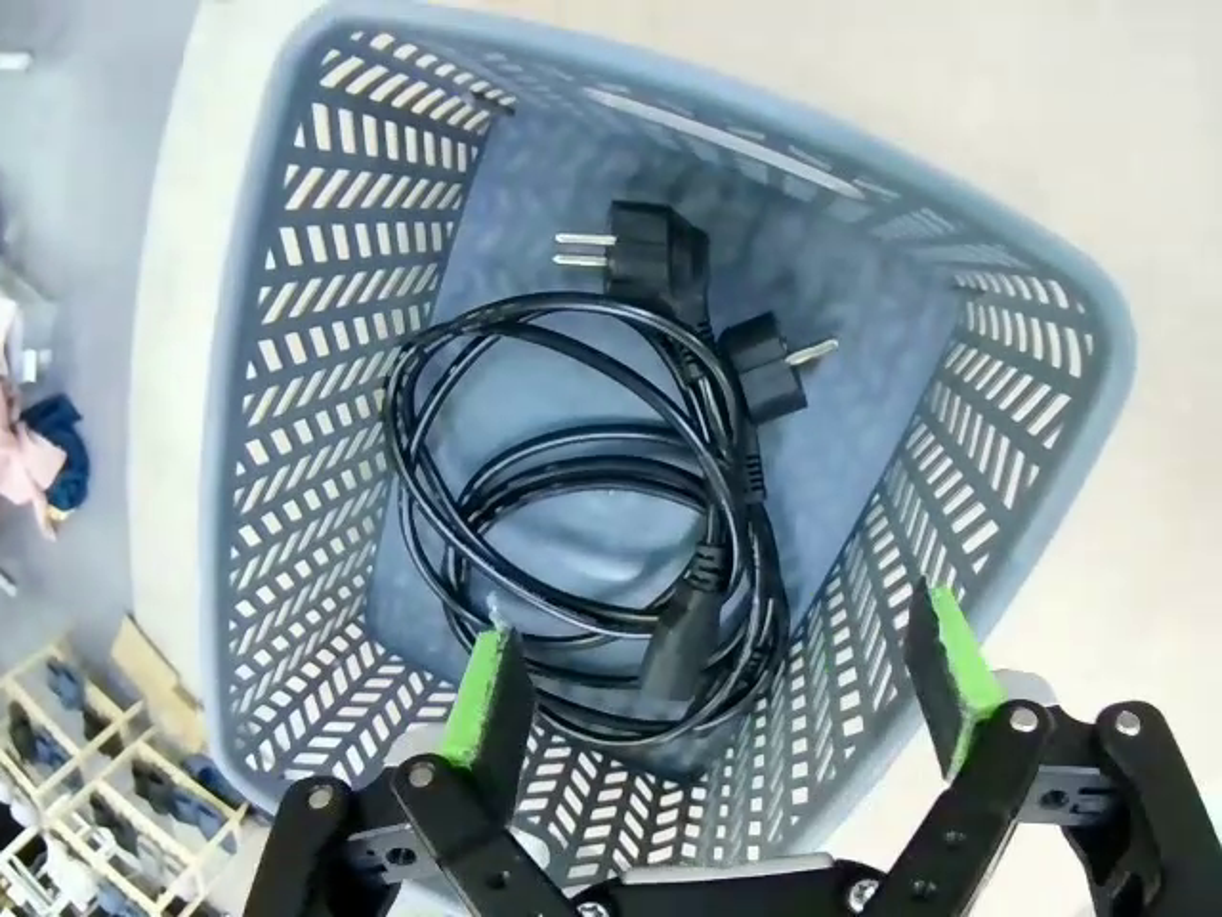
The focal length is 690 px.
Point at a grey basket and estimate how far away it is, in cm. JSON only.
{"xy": [434, 138], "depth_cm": 22.3}
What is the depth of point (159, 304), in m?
1.520
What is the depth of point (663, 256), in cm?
22.3
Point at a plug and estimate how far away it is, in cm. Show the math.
Location: (753, 344)
Edges: (764, 314), (805, 404)
Apparent size = √((805 - 764)² + (404 - 314)²) = 99 px
Real size ≈ 3.5 cm
Depth = focal length · real size / apparent size = 690 · 3.5 / 99 = 24.4 cm
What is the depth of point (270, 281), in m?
0.183
